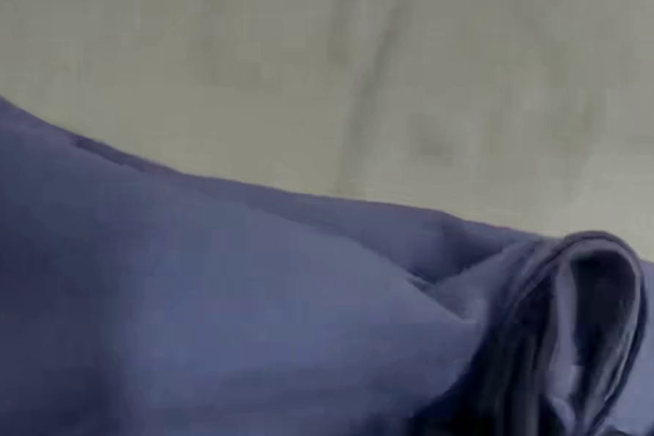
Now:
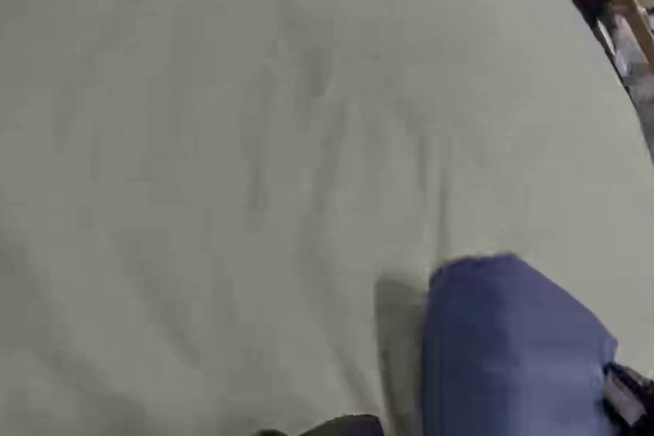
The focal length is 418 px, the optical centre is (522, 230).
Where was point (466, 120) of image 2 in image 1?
out of view
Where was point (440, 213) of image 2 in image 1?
[373, 71]
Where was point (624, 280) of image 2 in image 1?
out of view
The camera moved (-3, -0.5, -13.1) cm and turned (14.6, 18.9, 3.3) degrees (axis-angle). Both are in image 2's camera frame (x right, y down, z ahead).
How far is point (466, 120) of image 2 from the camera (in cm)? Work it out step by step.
In image 1: out of view, so can't triangulate
Depth by eye ≈ 28.0 cm
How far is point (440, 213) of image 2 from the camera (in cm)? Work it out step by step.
In image 1: (373, 71)
Lens distortion: too large to triangulate
Depth by eye ≈ 22.2 cm
